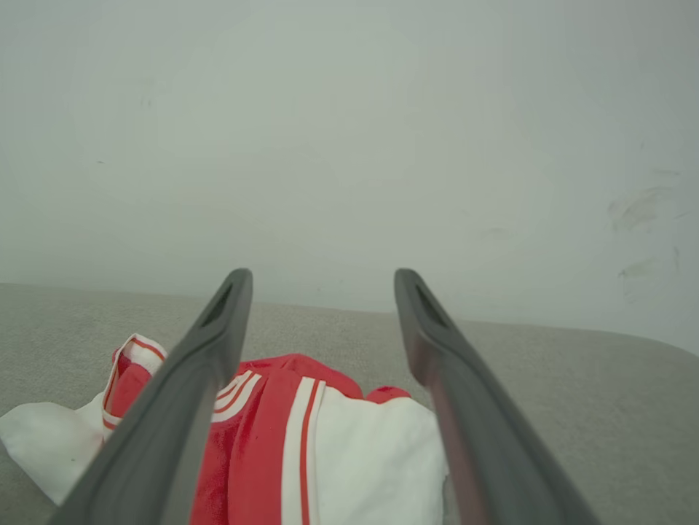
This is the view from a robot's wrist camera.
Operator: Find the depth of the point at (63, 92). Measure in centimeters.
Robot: around 52.6 cm
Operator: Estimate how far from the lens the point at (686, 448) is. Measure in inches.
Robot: around 10.8 in
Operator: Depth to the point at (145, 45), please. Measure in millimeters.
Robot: around 494 mm
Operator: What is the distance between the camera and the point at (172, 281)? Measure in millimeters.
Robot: around 631 mm
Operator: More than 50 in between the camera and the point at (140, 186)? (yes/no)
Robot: no
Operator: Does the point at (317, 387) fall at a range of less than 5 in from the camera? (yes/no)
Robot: no
